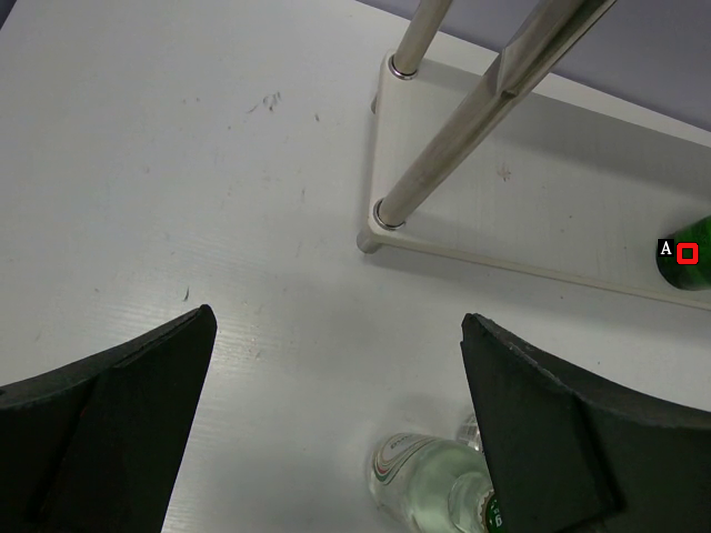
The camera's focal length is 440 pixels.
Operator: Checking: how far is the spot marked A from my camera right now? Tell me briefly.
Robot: The camera is 0.405 metres from the spot marked A.
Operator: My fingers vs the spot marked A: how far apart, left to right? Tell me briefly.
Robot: 0.319 metres to the right or so.
